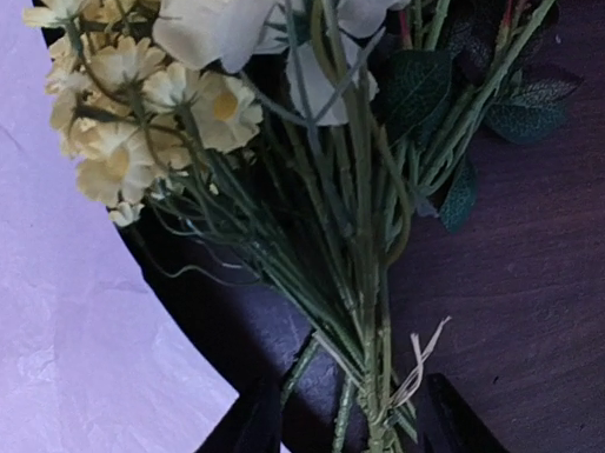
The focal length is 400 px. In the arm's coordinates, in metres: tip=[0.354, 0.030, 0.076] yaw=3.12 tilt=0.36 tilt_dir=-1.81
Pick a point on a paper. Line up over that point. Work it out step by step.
Paper: pixel (79, 371)
Spot straight below the gripper: (338, 328)
Gap right in the image ~ -0.126 m
Gap up in the image ~ -0.040 m
Image right, in the arm's axes = (cos(yaw), sin(yaw)) = (cos(3.12), sin(3.12)) = (-1.000, 0.022)
Image up, in the arm's axes = (-sin(yaw), cos(yaw)) = (-0.022, -1.000)
Move = gap right * image right + gap up * image up = -0.126 * (-1.000, 0.022) + (-0.040) * (-0.022, -1.000) = (0.127, 0.037) m
Goal = tip + move = (0.354, 0.030) + (0.127, 0.037) = (0.481, 0.067) m
Distance to move = sqrt(0.127**2 + 0.037**2) = 0.132 m
Already lined up (within 0.02 m)? 0.132 >= 0.02, so no
